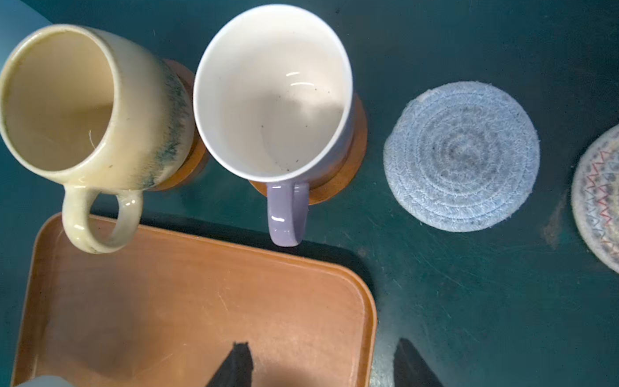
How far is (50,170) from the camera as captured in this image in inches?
7.11

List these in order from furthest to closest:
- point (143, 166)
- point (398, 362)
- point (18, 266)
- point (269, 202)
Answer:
1. point (18, 266)
2. point (143, 166)
3. point (269, 202)
4. point (398, 362)

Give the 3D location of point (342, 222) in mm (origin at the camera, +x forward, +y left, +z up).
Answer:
(240, -27, -22)

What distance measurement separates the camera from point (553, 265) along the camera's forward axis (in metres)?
0.214

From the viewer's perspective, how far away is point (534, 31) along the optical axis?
229 mm

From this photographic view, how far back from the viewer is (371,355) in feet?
0.711

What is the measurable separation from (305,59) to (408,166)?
10.7 cm

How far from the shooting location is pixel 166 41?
27.6 cm

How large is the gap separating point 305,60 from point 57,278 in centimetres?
28.6

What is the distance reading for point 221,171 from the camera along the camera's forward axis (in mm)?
259

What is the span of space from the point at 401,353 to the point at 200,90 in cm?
15.3

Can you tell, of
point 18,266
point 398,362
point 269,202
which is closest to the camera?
point 398,362

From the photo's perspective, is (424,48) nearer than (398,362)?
No

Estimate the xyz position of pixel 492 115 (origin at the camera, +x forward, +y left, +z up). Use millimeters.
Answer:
(225, -139, 55)

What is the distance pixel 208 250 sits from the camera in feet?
0.830

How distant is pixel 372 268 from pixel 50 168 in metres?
0.226

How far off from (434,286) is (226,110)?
19.2 centimetres

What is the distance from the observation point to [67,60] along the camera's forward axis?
0.200 meters

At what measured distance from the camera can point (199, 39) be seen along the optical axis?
0.271 meters

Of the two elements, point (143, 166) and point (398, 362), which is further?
point (143, 166)

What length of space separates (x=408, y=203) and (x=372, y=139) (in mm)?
56

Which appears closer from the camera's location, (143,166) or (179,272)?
(143,166)

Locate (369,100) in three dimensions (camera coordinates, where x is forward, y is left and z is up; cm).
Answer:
(24.4, -4.9, 7.0)
